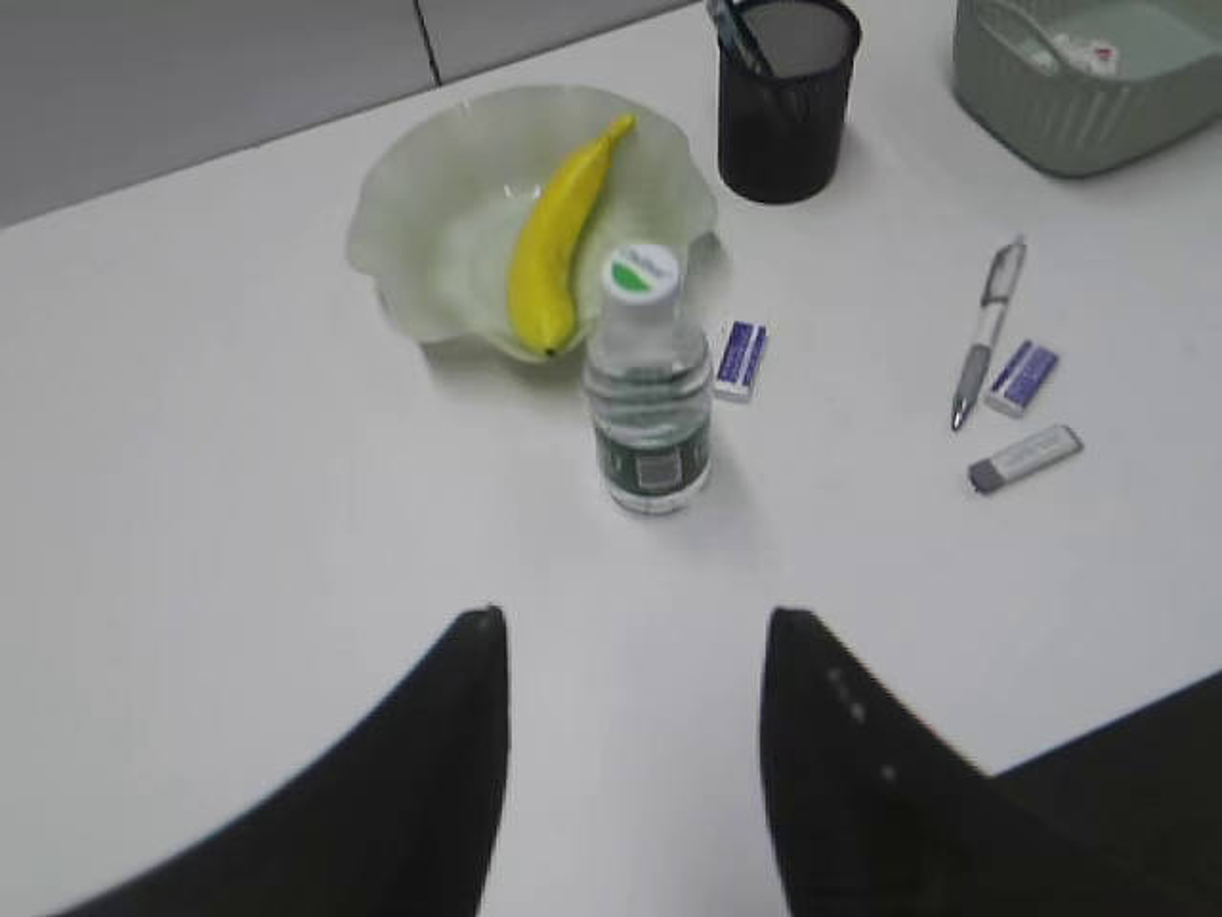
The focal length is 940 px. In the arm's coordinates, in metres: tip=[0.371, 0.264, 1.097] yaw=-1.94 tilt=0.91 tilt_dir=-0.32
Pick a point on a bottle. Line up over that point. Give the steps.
Bottle: at (648, 383)
Going straight down, the gripper lands at: (669, 891)
Offset right in the image ≈ -0.002 m
Offset up in the image ≈ 0.178 m
Image right, in the arm's axes = (cos(yaw), sin(yaw)) = (cos(-1.94), sin(-1.94)) = (-0.361, -0.933)
Image up, in the arm's axes = (-sin(yaw), cos(yaw)) = (0.933, -0.361)
Move = offset right × image right + offset up × image up = -0.002 × (-0.361, -0.933) + 0.178 × (0.933, -0.361) = (0.167, -0.062) m
New position = tip + move = (0.371, 0.264) + (0.167, -0.062) = (0.538, 0.202) m
Length of the move = √(0.167² + (-0.062)²) = 0.178 m
Lined up to begin with (within 0.02 m)? 0.178 ≥ 0.02, so no
